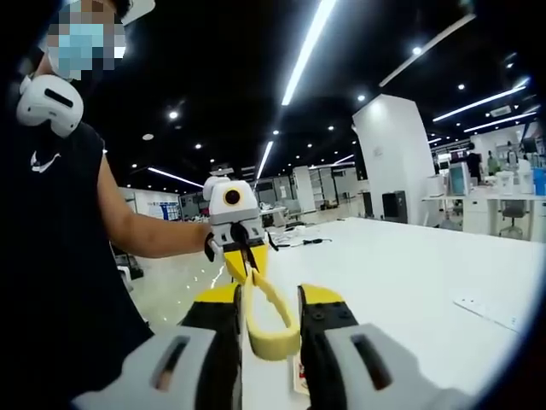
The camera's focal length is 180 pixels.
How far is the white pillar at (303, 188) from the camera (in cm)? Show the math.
True span ≈ 134.5 cm
Edge pixels: (300, 166), (307, 211)
Span in the image = sqrt((307 - 300)^2 + (211 - 166)^2) = 46 px
Depth = focal length * true span / span in the image = 180 * 134.5 / 46 = 526.3 cm
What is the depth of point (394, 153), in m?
2.325
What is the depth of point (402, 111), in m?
2.186
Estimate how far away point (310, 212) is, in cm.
523.1
